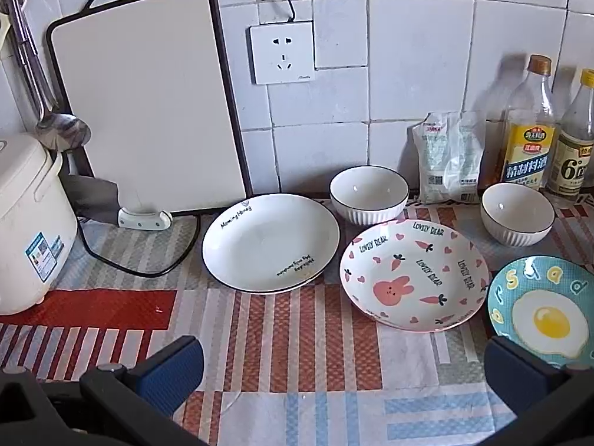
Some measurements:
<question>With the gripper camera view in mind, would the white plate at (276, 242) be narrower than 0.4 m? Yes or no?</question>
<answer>yes</answer>
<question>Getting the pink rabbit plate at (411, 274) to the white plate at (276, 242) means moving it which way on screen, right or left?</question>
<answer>left</answer>
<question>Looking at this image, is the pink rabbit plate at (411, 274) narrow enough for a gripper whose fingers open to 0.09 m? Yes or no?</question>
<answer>no</answer>
